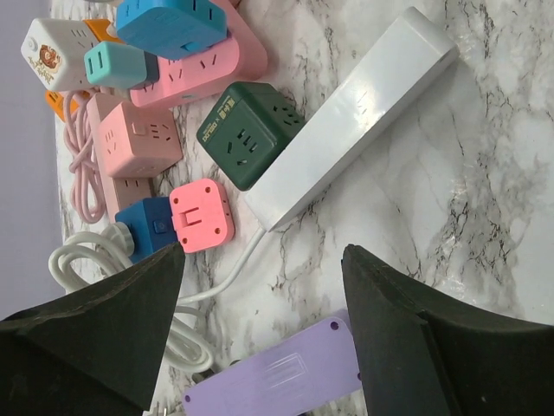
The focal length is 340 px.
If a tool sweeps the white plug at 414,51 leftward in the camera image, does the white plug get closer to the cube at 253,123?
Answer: yes
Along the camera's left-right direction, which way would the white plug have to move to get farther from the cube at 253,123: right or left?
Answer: right
